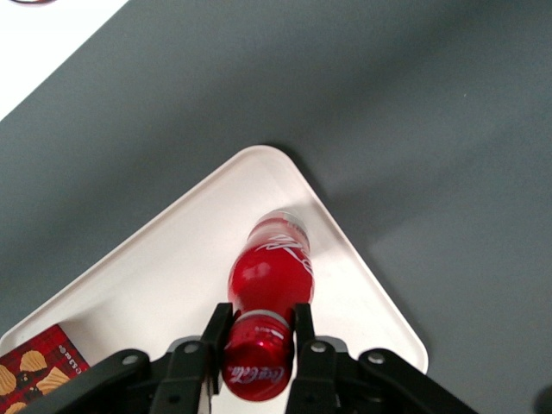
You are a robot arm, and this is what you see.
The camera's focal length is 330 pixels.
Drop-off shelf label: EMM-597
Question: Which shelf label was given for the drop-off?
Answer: EMM-597

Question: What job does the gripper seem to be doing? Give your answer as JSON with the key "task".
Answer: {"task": "picking up or putting down a red bottle on a pale tray"}

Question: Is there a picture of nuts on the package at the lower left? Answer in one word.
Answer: Yes

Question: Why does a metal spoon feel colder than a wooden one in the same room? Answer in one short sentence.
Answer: Metal conducts heat away from your hand faster than wood does.

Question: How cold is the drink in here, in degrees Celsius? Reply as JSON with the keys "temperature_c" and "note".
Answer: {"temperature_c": null, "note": "The temperature can't be told from the photo."}

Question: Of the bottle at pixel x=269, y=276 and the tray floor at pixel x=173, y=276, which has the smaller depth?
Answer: The bottle.

